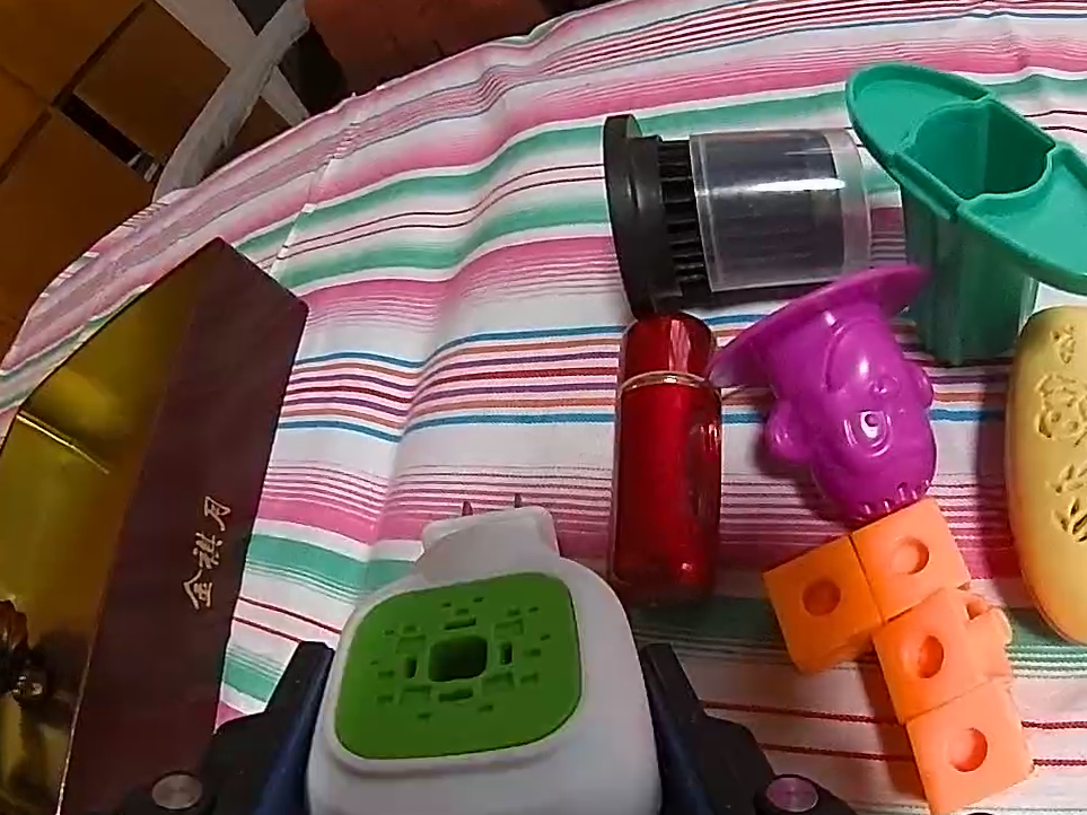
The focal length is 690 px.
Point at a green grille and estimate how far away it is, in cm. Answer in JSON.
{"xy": [476, 702], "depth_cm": 8.8}
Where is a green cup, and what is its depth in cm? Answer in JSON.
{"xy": [990, 217], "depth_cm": 9.4}
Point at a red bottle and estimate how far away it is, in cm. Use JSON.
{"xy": [665, 465], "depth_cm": 14.8}
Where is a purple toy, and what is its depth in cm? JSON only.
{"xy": [849, 397], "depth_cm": 12.2}
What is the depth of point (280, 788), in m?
0.081
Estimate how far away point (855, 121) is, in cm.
11.8
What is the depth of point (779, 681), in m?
0.134
